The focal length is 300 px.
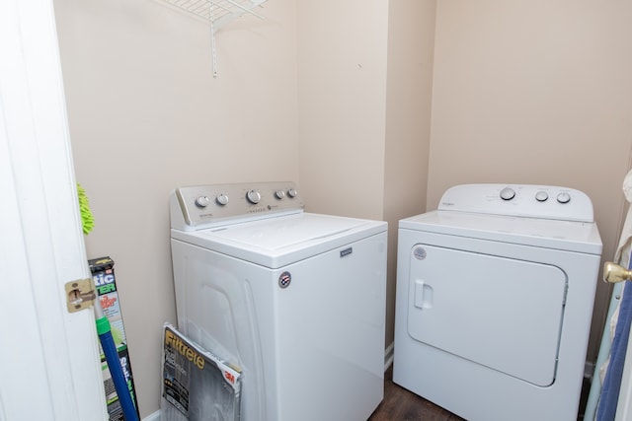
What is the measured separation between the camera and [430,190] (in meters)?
2.13

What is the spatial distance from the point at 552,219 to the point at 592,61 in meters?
0.86

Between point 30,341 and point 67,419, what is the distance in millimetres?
189

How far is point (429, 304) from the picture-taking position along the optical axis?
146 centimetres

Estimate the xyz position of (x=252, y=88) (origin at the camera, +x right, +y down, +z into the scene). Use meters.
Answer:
(-0.34, -0.66, 1.62)

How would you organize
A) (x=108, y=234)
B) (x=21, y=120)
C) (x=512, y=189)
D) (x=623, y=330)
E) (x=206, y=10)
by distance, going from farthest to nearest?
(x=512, y=189) → (x=206, y=10) → (x=108, y=234) → (x=623, y=330) → (x=21, y=120)

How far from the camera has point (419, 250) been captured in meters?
1.45

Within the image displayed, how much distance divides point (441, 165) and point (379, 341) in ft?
4.16

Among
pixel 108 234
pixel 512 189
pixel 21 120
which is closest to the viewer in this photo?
pixel 21 120

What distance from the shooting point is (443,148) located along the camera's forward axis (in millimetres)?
2047

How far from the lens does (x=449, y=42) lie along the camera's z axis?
1.95m

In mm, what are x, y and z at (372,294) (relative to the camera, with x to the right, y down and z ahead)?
(251, 371, 1324)

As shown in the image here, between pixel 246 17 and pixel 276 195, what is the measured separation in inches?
36.6

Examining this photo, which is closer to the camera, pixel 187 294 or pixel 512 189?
pixel 187 294

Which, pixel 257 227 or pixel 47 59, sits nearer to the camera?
pixel 47 59

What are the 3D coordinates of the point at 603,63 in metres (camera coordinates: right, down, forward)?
(1.46, -0.75, 1.52)

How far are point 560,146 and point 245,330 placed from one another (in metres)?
1.88

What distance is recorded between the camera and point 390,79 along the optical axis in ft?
5.05

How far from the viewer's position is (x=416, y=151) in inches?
75.3

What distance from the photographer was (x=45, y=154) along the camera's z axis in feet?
1.72

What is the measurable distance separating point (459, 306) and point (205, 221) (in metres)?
1.18

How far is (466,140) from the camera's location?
1.95 meters
